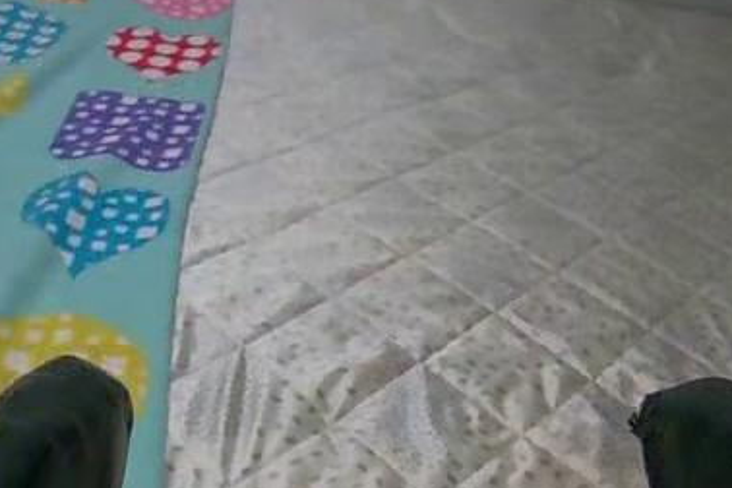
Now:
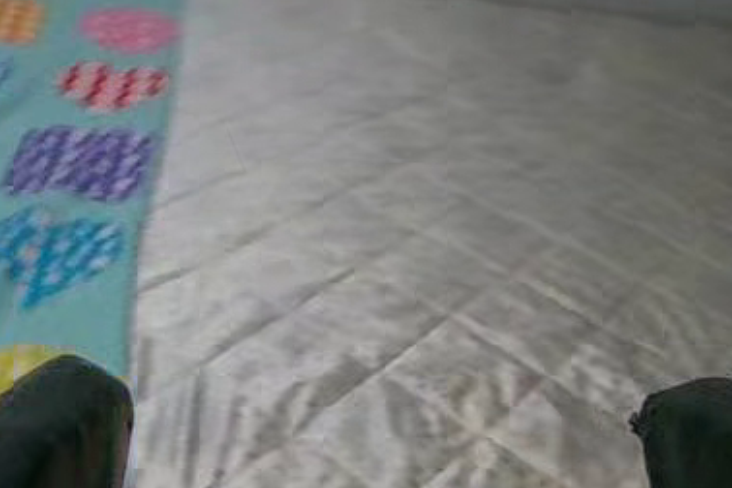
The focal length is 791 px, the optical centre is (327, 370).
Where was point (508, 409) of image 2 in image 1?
[550, 410]
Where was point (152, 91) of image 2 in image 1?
[203, 60]
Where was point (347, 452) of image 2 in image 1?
[386, 443]
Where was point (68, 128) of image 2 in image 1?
[119, 93]
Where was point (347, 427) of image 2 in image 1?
[387, 417]
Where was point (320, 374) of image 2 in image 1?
[362, 362]
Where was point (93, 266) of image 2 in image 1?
[141, 235]
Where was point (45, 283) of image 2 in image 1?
[92, 250]
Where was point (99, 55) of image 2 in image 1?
[152, 20]
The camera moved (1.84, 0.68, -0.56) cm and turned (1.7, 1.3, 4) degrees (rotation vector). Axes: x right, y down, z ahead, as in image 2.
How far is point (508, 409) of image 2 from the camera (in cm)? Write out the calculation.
In image 1: (550, 410)
Lens distortion: small
Without the rotation = (550, 410) rotated by (-1.7, -1.3, -4) degrees = (534, 418)
Shift in x = 534 - 508 = 26 px
Pixels from centre = 534 - 327 = 207 px
Depth = (focal length * move right - pixels from centre * move ahead) / shift = (791 * 1.84 - 207 * (-0.56)) / 26 = (1455.44 - (-115.92)) / 26 = 1571.36 / 26 = 60.4 cm
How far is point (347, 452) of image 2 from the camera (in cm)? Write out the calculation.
In image 1: (386, 443)
Lens distortion: small
Without the rotation = (386, 443) rotated by (-1.7, -1.3, -4) degrees = (374, 463)
Shift in x = 374 - 347 = 27 px
Pixels from centre = 374 - 327 = 47 px
Depth = (focal length * move right - pixels from centre * move ahead) / shift = (791 * 1.84 - 47 * (-0.56)) / 27 = (1455.44 - (-26.32)) / 27 = 1481.76 / 27 = 54.9 cm
